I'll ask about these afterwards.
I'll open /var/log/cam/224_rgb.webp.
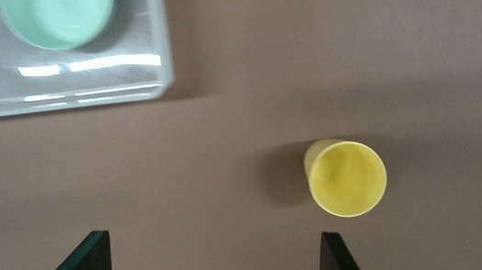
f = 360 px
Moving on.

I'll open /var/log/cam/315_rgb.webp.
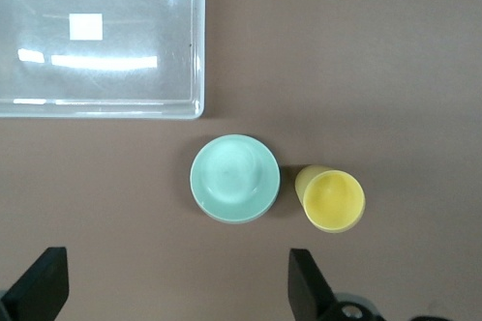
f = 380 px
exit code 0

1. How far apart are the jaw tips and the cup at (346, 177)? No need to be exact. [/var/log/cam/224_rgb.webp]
That's about 27 cm.
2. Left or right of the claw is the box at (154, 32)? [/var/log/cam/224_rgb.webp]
From what I can see, left.
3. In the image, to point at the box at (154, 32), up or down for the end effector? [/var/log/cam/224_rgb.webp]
Up.
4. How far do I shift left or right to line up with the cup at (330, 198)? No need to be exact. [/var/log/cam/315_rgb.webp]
Roughly 19 cm to the right.
